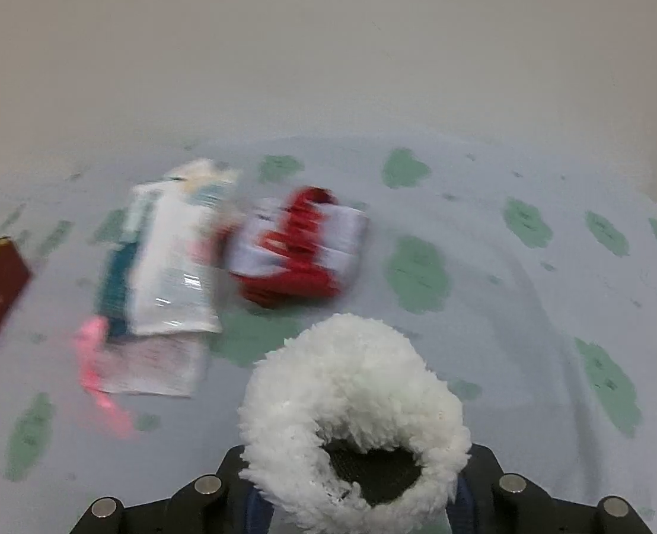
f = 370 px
Query: Can you measure the tablecloth at (539, 333) to the spot at (300, 304)?
Result: I'd say 149 millimetres.
Query: How much further from the camera does the spot at (60, 232) appear to be than the spot at (300, 304)?
Result: My estimate is 119 millimetres.
Query: I'm trying to tell which is farther from the camera, the spot at (410, 512) or the tablecloth at (539, 333).
Result: The tablecloth at (539, 333) is farther.
Query: Let me check the distance from the spot at (410, 512) to the spot at (60, 232).
Result: They're about 445 millimetres apart.
Query: the depth at the spot at (526, 318)?
Result: The camera is 201 millimetres from the spot at (526, 318).
Query: which is nearer, the spot at (338, 340) or the spot at (150, 489)
Result: The spot at (338, 340) is nearer the lens.
